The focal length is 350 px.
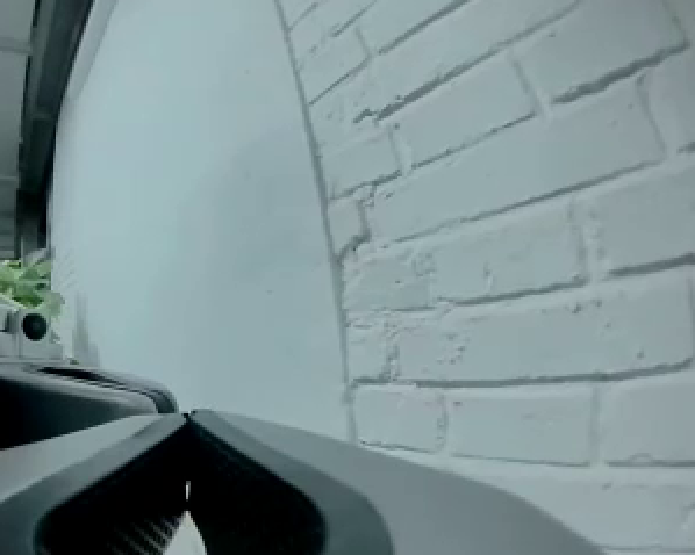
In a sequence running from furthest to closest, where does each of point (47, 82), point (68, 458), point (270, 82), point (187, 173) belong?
point (47, 82)
point (187, 173)
point (270, 82)
point (68, 458)

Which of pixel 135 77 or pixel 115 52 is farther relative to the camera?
pixel 115 52

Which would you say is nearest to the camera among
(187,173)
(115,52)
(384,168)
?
(384,168)

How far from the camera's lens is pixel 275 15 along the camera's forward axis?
423 millimetres

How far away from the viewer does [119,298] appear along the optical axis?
2.733 feet

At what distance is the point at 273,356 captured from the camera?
0.451 meters

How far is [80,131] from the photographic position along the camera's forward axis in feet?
4.094

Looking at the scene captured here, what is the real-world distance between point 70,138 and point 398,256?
6.531 feet

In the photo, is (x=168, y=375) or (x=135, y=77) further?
(x=135, y=77)

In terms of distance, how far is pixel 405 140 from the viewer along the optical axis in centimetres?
33.4

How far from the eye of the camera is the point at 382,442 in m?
0.356

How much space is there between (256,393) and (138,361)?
471 millimetres

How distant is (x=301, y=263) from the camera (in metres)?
0.418

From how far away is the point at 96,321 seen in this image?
99.8 centimetres

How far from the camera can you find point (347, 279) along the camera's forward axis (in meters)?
0.380

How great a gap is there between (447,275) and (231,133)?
0.382 meters

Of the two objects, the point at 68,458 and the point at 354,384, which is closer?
the point at 68,458

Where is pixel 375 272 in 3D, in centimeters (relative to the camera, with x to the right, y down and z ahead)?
(2.7, -0.4, 36.1)

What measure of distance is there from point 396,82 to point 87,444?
14.67 inches

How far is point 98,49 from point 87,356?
1409mm

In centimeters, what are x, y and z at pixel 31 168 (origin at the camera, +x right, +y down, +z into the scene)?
(-267.8, -97.1, 211.8)

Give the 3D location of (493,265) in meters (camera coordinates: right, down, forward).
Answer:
(0.117, -0.008, 0.295)

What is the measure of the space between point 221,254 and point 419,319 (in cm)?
32.3
